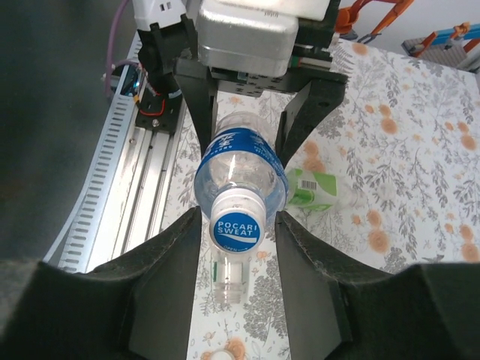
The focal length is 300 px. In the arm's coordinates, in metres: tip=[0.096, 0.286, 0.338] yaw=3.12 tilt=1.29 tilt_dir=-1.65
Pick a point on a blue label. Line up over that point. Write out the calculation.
Blue label: pixel (244, 141)
Spot straight below the gripper: (238, 216)
Error right in the image ≈ 0.007 m
Error up in the image ≈ 0.056 m
Image right, in the arm's axes = (cos(yaw), sin(yaw)) = (cos(3.12), sin(3.12)) = (-1.000, 0.022)
Image up, in the arm's axes = (-sin(yaw), cos(yaw)) = (-0.022, -1.000)
Move = error right × image right + error up × image up = 0.007 × (-1.000, 0.022) + 0.056 × (-0.022, -1.000) = (-0.008, -0.056) m
Target = tip + move = (0.096, 0.286) + (-0.008, -0.056) = (0.088, 0.230) m
Length of the move = √((-0.008)² + (-0.056)²) = 0.057 m
Lined up before the move (within 0.02 m)? 0.057 ≥ 0.02, so no
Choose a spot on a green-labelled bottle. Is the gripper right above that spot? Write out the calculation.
Green-labelled bottle: pixel (311, 187)
Spot straight below the gripper: (238, 216)
Error right in the image ≈ 0.174 m
Error up in the image ≈ 0.138 m
Image right, in the arm's axes = (cos(yaw), sin(yaw)) = (cos(3.12), sin(3.12)) = (-1.000, 0.022)
Image up, in the arm's axes = (-sin(yaw), cos(yaw)) = (-0.022, -1.000)
Move = error right × image right + error up × image up = 0.174 × (-1.000, 0.022) + 0.138 × (-0.022, -1.000) = (-0.177, -0.134) m
Target = tip + move = (0.096, 0.286) + (-0.177, -0.134) = (-0.081, 0.152) m
Length of the move = √((-0.177)² + (-0.134)²) = 0.222 m
Lined up (within 0.02 m)? 0.222 ≥ 0.02, so no
